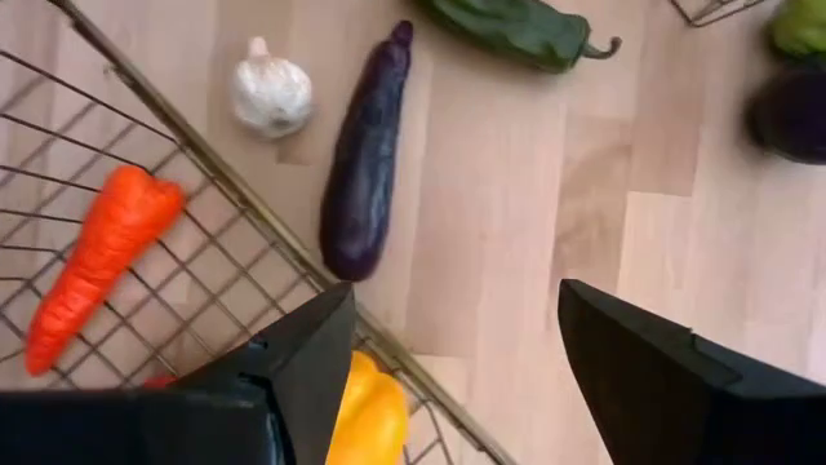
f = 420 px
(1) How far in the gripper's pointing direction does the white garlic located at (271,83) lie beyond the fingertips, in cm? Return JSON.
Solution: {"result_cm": 14.7}
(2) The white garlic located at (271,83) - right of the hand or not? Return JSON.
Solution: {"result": false}
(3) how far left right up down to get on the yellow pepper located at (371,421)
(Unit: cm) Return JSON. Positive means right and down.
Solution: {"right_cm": -3.2, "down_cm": 10.7}
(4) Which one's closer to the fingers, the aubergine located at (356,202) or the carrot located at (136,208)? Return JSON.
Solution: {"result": "aubergine"}
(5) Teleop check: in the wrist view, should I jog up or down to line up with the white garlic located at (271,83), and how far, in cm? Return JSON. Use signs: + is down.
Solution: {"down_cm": -5.2}
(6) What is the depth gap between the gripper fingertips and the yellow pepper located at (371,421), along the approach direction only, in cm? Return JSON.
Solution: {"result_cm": 6.8}
